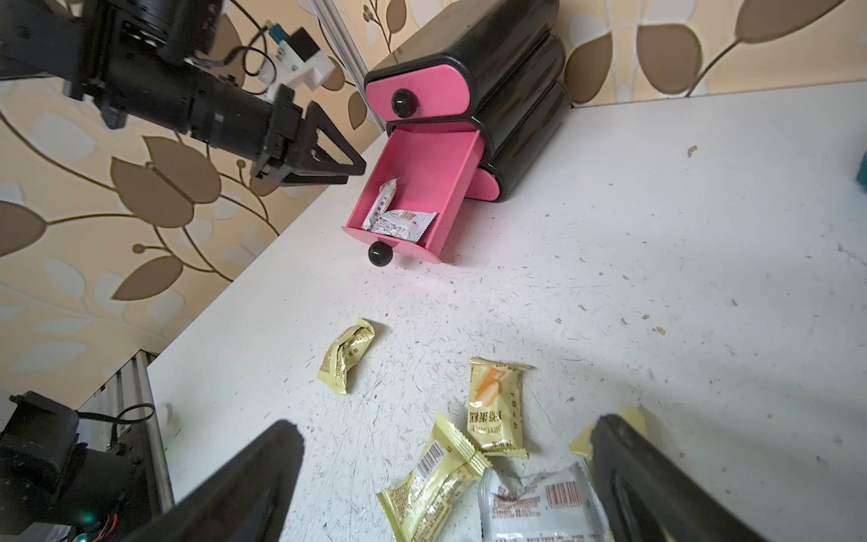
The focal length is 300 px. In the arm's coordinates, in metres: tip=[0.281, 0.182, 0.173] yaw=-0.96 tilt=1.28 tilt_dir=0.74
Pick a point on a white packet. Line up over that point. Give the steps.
White packet: pixel (552, 506)
Where the gripper would land: (533, 517)
Gap right in the picture ≈ 0.013 m
Gap up in the picture ≈ 0.004 m
Picture right, in the arm's axes = (cos(yaw), sin(yaw)) = (cos(-0.96), sin(-0.96)) = (0.574, -0.819)
Picture up, in the arm's axes = (-sin(yaw), cos(yaw)) = (0.819, 0.574)
Move = gap right * picture right + gap up * picture up = 0.013 * (0.574, -0.819) + 0.004 * (0.819, 0.574) = (0.011, -0.008) m
Goal = tip + move = (0.281, 0.182) + (0.011, -0.008) = (0.292, 0.174) m
Length of the move = sqrt(0.011^2 + (-0.008)^2) = 0.014 m
Already lined up (within 0.02 m)? 0.014 < 0.02, so yes
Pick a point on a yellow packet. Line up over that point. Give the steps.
Yellow packet: pixel (347, 348)
Where the gripper would land: (533, 517)
Gap right in the picture ≈ -0.174 m
Gap up in the picture ≈ 0.147 m
Picture right, in the arm's axes = (cos(yaw), sin(yaw)) = (cos(-0.96), sin(-0.96)) = (0.574, -0.819)
Picture up, in the arm's axes = (-sin(yaw), cos(yaw)) = (0.819, 0.574)
Move = gap right * picture right + gap up * picture up = -0.174 * (0.574, -0.819) + 0.147 * (0.819, 0.574) = (0.021, 0.227) m
Goal = tip + move = (0.281, 0.182) + (0.021, 0.227) = (0.302, 0.409) m
Length of the move = sqrt(0.021^2 + 0.227^2) = 0.228 m
Already lined up (within 0.02 m)? 0.228 >= 0.02, so no
